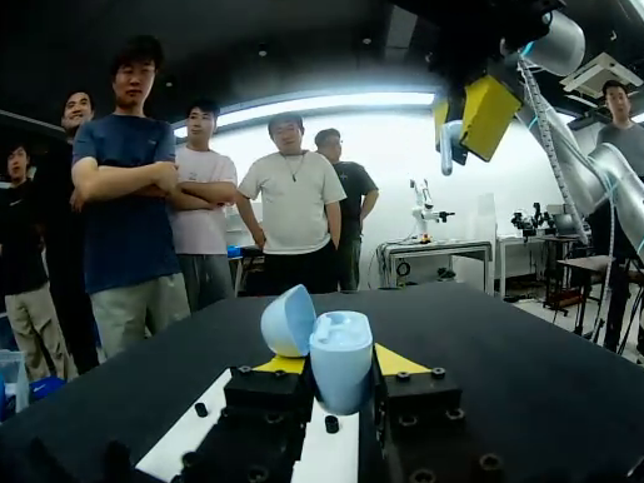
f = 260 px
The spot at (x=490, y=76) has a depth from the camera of 0.08 m.
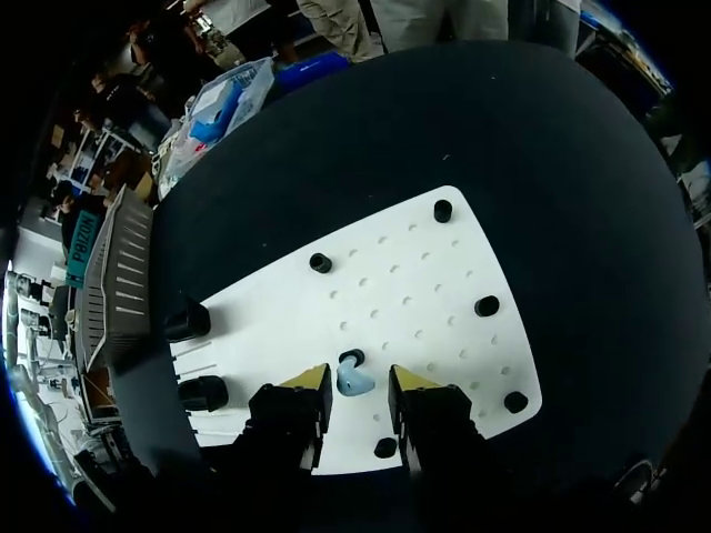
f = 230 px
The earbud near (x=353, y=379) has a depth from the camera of 0.10 m.
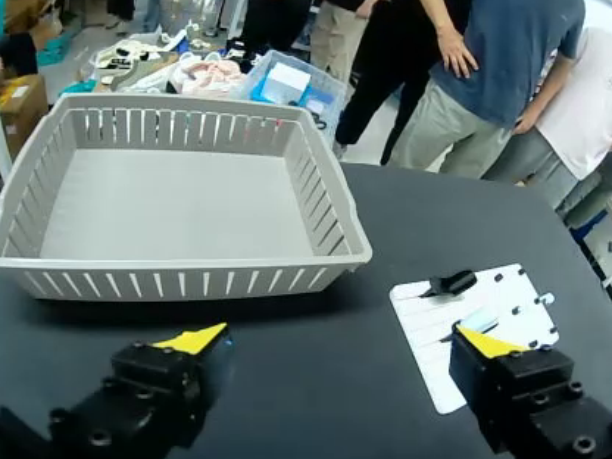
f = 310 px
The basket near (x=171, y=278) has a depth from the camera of 0.22 m.
